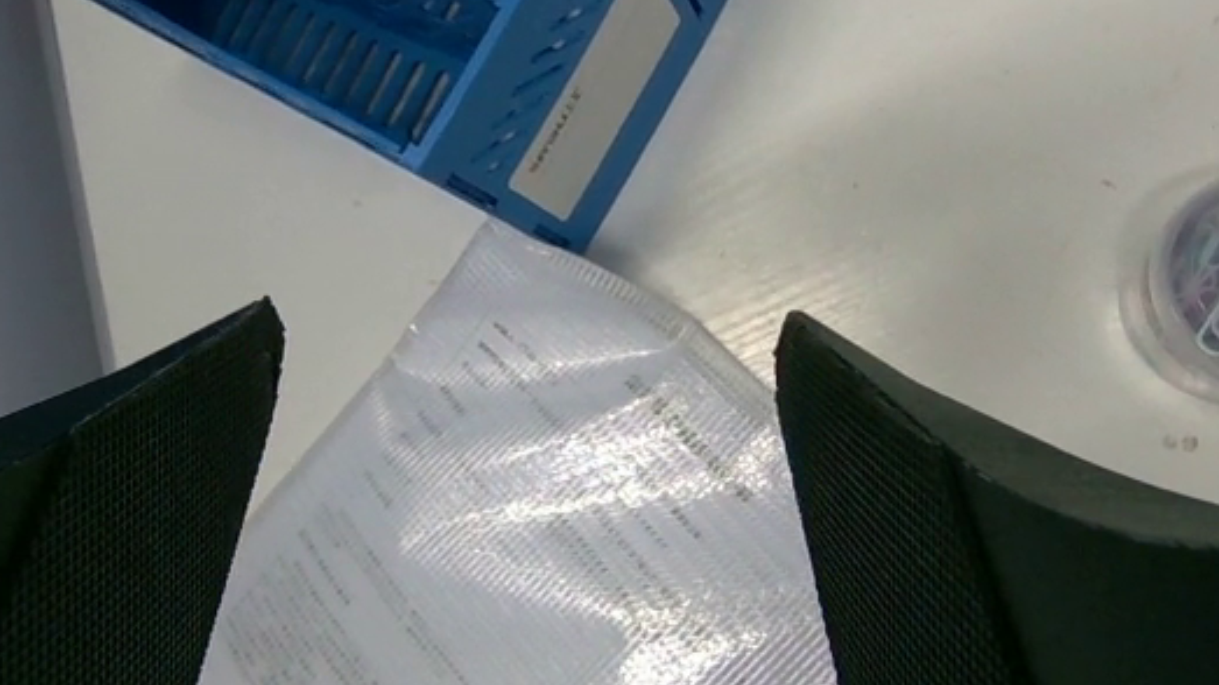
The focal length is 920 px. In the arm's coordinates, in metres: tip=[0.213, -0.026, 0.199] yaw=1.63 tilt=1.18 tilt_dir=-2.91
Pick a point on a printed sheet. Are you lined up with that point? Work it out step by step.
Printed sheet: pixel (516, 560)
Where the gripper would land, going straight down: (754, 399)
Gap right in the picture ~ -0.091 m
Gap up in the picture ~ -0.058 m
Picture right, in the arm's axes = (cos(yaw), sin(yaw)) = (cos(1.63), sin(1.63)) = (-0.059, 0.998)
Picture up, in the arm's axes = (-sin(yaw), cos(yaw)) = (-0.998, -0.059)
Move = gap right * picture right + gap up * picture up = -0.091 * (-0.059, 0.998) + (-0.058) * (-0.998, -0.059) = (0.063, -0.087) m
Target = tip + move = (0.213, -0.026) + (0.063, -0.087) = (0.276, -0.113) m
Distance to move = sqrt(0.063**2 + (-0.087)**2) = 0.107 m
Lined up (within 0.02 m)? 0.107 >= 0.02, so no
